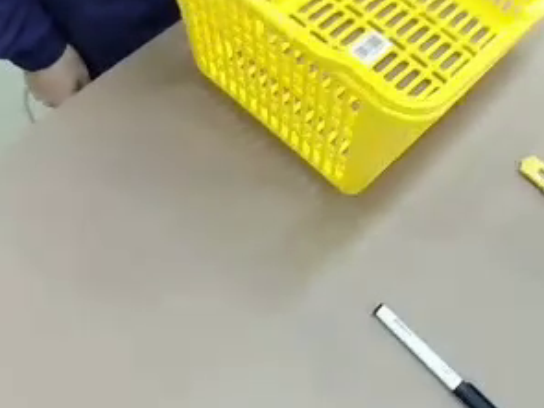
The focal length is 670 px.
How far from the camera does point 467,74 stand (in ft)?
1.257

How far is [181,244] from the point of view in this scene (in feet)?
1.714

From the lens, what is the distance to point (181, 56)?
604mm

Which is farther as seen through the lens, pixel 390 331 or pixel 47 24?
pixel 47 24

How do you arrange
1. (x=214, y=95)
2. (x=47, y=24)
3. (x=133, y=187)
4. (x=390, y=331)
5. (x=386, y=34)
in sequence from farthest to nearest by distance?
1. (x=47, y=24)
2. (x=386, y=34)
3. (x=214, y=95)
4. (x=133, y=187)
5. (x=390, y=331)

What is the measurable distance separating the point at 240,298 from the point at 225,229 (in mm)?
58

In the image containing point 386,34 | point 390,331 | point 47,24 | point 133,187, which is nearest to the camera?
point 390,331

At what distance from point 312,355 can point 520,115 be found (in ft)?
1.032

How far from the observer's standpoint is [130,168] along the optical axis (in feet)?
1.796

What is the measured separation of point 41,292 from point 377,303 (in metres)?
0.262

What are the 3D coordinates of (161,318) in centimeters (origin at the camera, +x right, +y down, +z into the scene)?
(-8.4, 8.5, 49.5)

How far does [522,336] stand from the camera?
0.513 meters

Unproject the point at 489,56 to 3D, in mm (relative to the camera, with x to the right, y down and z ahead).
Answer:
(133, -92, 390)

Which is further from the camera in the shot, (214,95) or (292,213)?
(214,95)

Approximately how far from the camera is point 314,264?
0.525 m

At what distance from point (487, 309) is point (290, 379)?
6.84 inches

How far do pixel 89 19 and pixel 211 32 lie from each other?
285 mm

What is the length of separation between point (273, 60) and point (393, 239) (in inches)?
7.16

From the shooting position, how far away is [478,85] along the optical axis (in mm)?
624

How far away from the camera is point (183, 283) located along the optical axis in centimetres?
50.8

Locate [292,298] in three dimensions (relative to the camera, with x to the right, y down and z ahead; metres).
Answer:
(0.015, 0.072, 0.511)

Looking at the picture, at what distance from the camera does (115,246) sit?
51.6 cm

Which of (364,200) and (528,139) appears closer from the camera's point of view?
(364,200)
